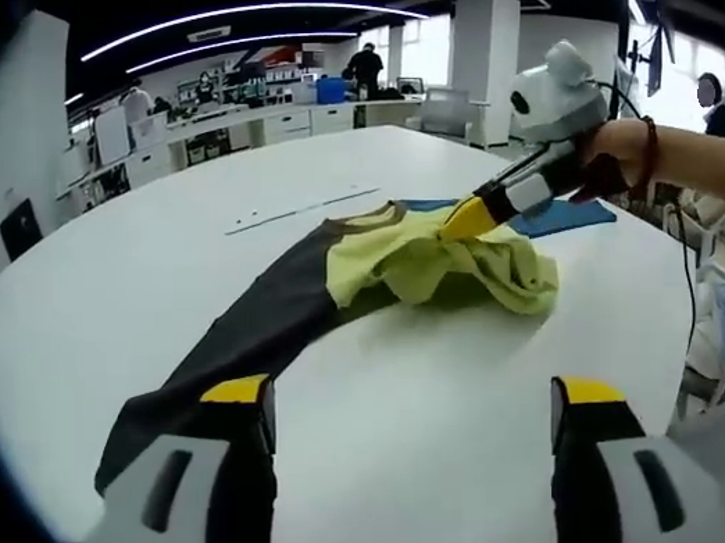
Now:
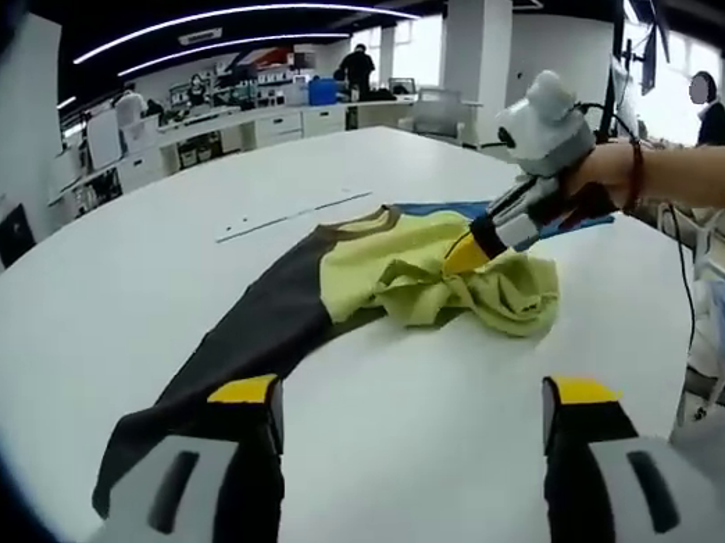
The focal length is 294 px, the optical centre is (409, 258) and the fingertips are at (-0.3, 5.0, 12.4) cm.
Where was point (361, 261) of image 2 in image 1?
[368, 252]
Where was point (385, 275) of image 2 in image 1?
[389, 258]
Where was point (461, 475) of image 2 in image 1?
[464, 462]
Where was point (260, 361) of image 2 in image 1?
[267, 344]
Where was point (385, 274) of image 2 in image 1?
[389, 257]
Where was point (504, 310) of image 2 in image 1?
[513, 285]
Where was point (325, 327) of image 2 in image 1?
[329, 313]
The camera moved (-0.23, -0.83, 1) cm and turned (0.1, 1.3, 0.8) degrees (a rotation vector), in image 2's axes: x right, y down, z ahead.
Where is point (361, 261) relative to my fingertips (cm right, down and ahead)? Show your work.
In image 1: (368, 252)
Lens distortion: small
Corrected for the turn = (368, 252) rotated by (-0.1, -1.3, -0.8) degrees = (361, 253)
Shift in y = 253 - 261 = -8 px, too small to triangulate
Estimated depth: about 34.3 cm
Right of the camera = (x - centre x) * depth / focal length = (361 - 409) * 34.3 / 294 = -5.6 cm
Down from the camera = (y - centre y) * depth / focal length = (261 - 258) * 34.3 / 294 = 0.3 cm
Offset = (right, down, depth) - fingertips = (-5.6, 0.3, 34.3) - (-0.3, 5.0, 12.4) = (-5.3, -4.7, 21.9) cm
If I closed now, would that point be between the fingertips? no
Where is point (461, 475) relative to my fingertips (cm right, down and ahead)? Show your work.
In image 1: (464, 462)
Lens distortion: too large to triangulate
Estimated depth: about 15.8 cm
Right of the camera: about 3.6 cm
Down from the camera: about 14.9 cm
Offset = (right, down, depth) - fingertips = (3.6, 14.9, 15.8) - (-0.3, 5.0, 12.4) = (3.9, 9.9, 3.4) cm
If I closed now, would that point be between the fingertips? no
